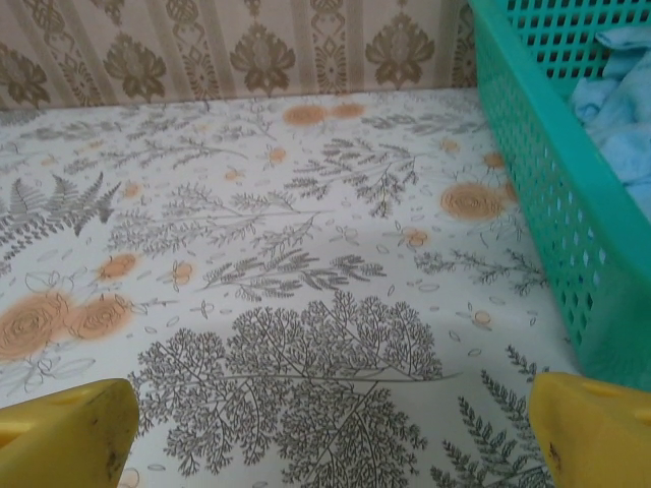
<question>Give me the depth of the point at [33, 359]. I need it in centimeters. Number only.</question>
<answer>20.8</answer>
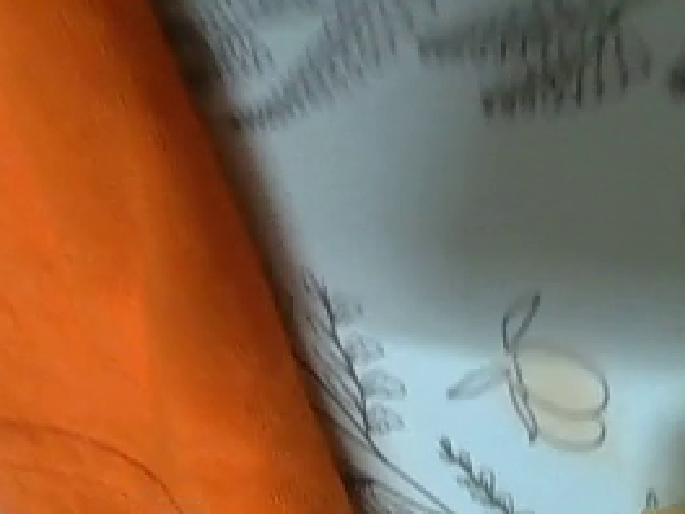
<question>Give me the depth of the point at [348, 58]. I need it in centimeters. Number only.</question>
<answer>8.5</answer>
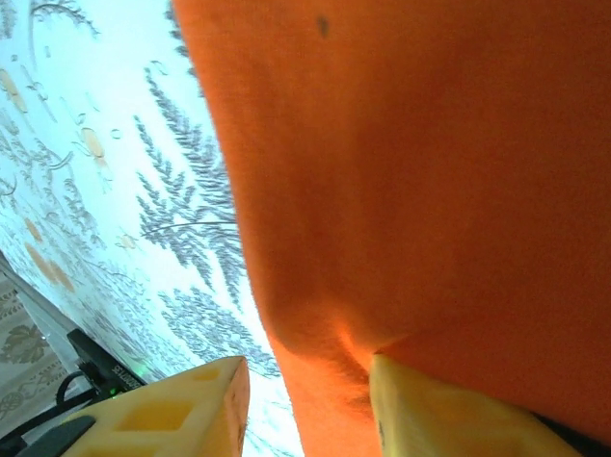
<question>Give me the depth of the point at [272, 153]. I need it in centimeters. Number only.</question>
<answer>7.8</answer>
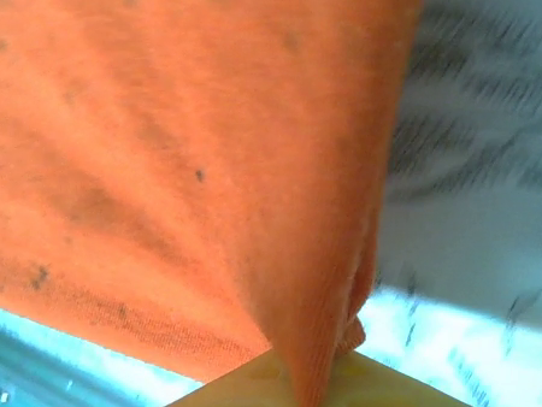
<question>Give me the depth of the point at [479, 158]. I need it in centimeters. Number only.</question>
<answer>7.8</answer>
